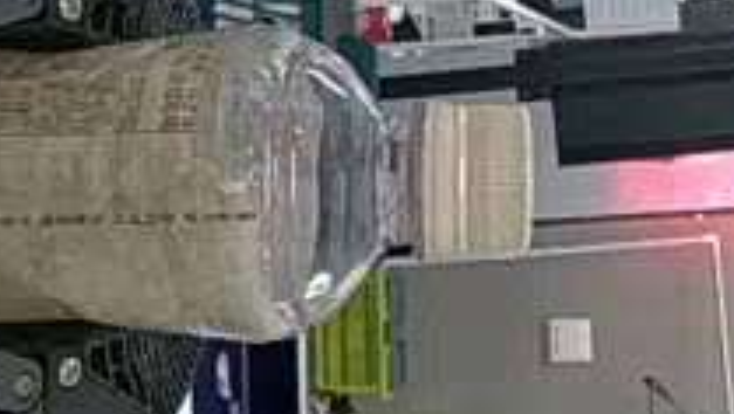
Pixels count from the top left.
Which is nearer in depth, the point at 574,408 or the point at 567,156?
point at 567,156
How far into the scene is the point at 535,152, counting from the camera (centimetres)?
230
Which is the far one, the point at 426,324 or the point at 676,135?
point at 426,324
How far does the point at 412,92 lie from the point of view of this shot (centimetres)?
160
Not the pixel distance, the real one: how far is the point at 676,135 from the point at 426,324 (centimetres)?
105
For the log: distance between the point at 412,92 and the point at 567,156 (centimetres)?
36
